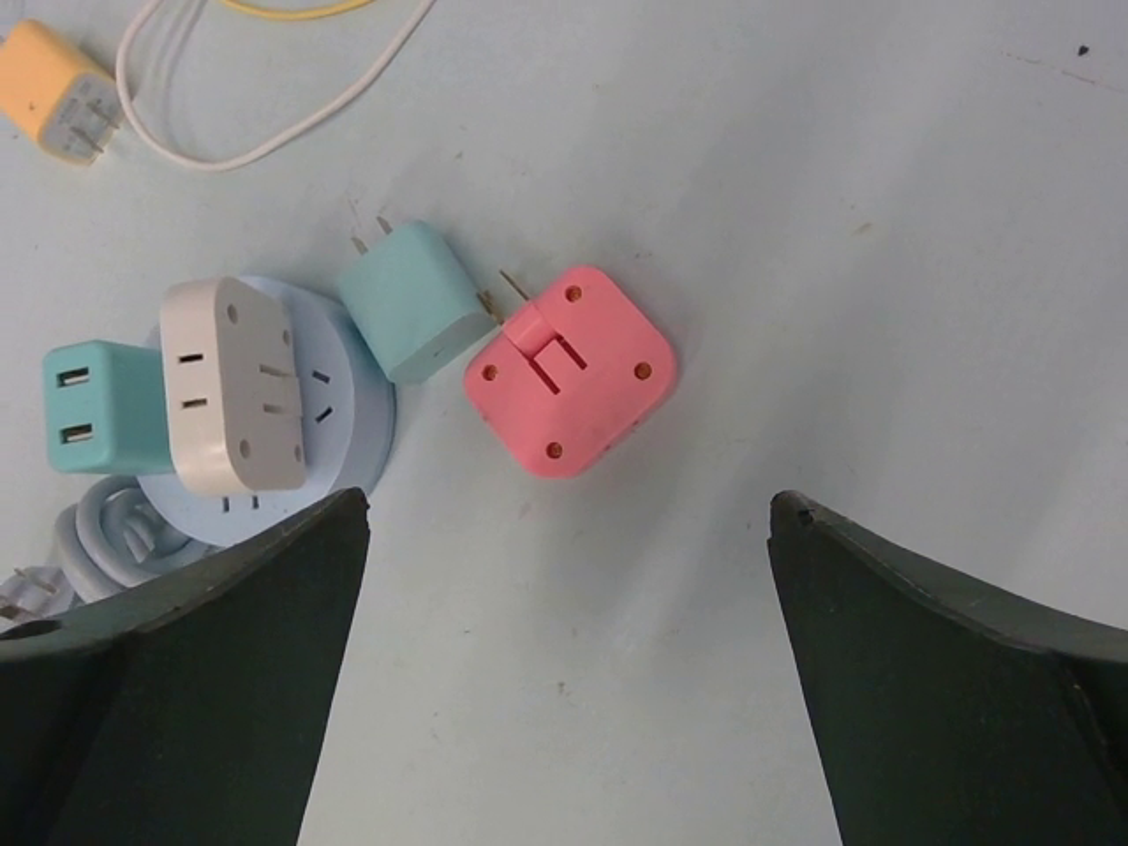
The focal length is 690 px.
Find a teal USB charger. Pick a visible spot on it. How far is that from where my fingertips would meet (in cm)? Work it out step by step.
Where the fingertips would meet: at (566, 505), depth ≈ 14.9 cm
Teal USB charger: at (89, 406), depth ≈ 21.0 cm
Ahead = object depth - fingertip depth = 21.0 - 14.9 = 6.1 cm
Right of the fingertips ≈ -14.8 cm
Down from the fingertips ≈ -2.3 cm
Total distance = √(ahead² + right² + down²) = √(6.1² + (-14.8)² + (-2.3)²) = 16.2 cm
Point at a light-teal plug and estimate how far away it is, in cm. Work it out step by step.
Position in the image: (415, 302)
Opposite edges: (374, 245), (450, 360)
Size in the image = √((450 - 374)² + (360 - 245)²) = 138 px
Actual size ≈ 4.8 cm
Depth = focal length · actual size / size in the image = 690 · 4.8 / 138 = 24.0 cm
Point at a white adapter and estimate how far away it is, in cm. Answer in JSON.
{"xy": [235, 385], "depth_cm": 19.5}
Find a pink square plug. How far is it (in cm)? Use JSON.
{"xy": [571, 374], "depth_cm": 23.2}
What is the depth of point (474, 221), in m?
0.261
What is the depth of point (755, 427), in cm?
23.1
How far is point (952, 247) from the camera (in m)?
0.218
